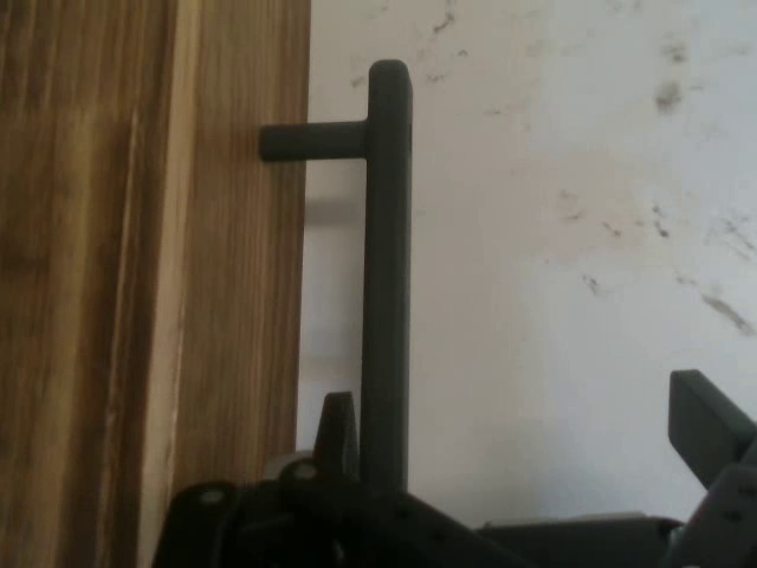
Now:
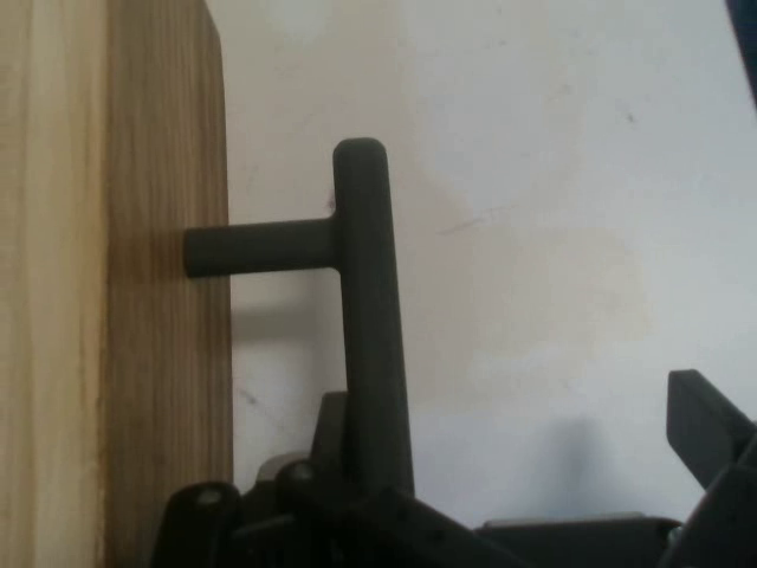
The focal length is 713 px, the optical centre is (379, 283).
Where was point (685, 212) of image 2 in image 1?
out of view
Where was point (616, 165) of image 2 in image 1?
out of view
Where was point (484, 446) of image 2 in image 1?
out of view
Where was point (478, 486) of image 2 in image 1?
out of view
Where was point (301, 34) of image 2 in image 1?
out of view
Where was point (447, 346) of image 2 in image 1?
out of view
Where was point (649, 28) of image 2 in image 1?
out of view
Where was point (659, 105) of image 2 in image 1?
out of view
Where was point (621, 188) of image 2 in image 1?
out of view
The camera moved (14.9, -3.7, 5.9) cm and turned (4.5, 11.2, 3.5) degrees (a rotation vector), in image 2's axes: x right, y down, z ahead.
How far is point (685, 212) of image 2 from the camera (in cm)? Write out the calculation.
In image 1: out of view, so can't triangulate
Depth by eye ≈ 26.0 cm
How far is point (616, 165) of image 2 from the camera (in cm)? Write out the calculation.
In image 1: out of view, so can't triangulate
Depth by eye ≈ 26.4 cm
